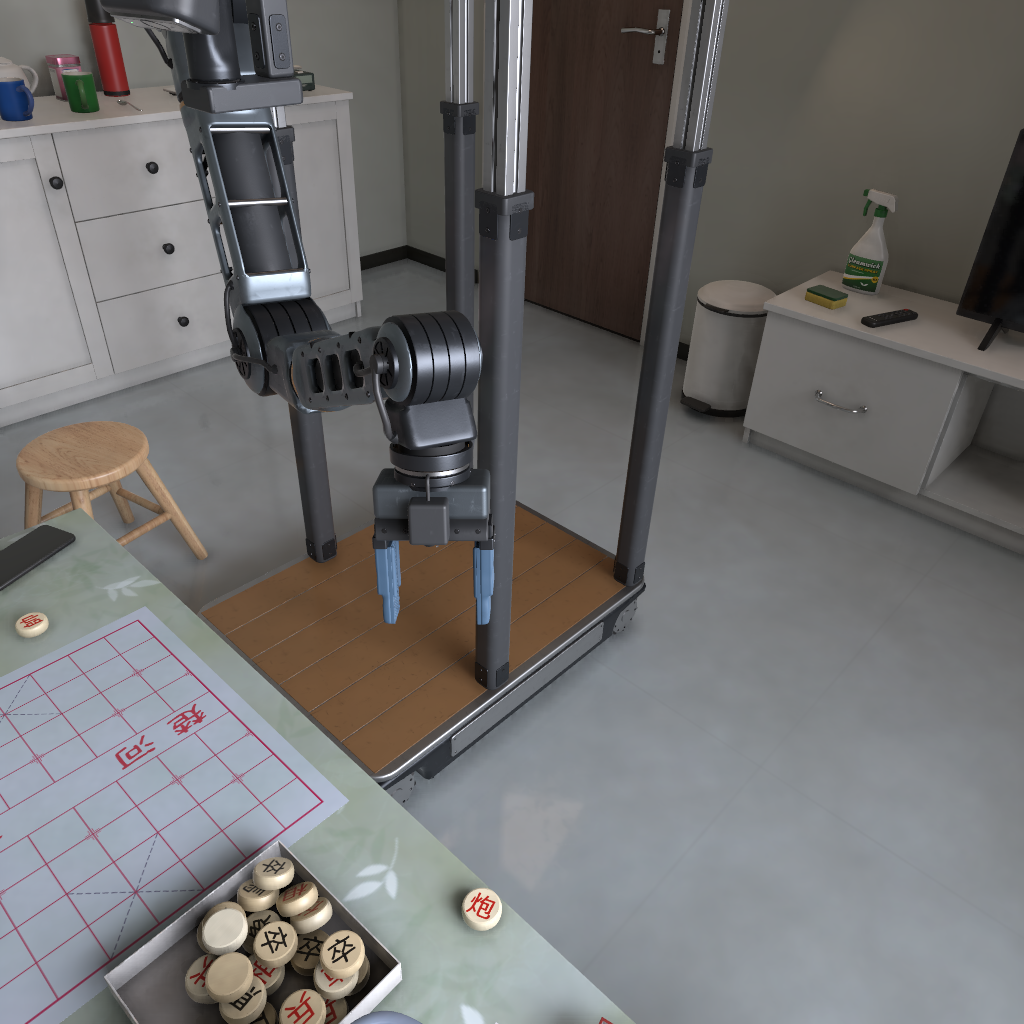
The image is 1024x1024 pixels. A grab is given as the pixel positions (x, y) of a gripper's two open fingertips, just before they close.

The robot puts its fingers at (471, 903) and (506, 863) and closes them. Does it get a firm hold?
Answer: No

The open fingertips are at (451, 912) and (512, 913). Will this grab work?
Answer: Yes

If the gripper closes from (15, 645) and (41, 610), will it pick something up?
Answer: Yes

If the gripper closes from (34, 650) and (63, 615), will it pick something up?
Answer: No

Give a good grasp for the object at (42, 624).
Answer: [[9, 636], [58, 619]]

